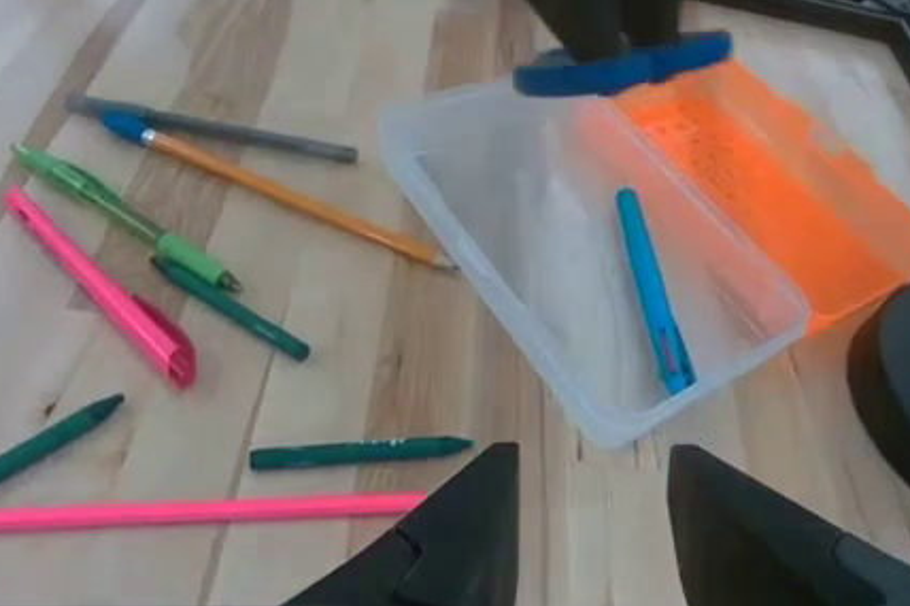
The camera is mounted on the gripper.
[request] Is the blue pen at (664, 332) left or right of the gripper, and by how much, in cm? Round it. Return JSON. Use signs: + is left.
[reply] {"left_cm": -5}
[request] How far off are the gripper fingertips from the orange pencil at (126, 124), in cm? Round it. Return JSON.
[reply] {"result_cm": 36}
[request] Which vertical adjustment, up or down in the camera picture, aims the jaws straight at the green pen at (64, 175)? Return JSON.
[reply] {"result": "up"}
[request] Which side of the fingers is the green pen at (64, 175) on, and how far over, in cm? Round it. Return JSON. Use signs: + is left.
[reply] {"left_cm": 23}
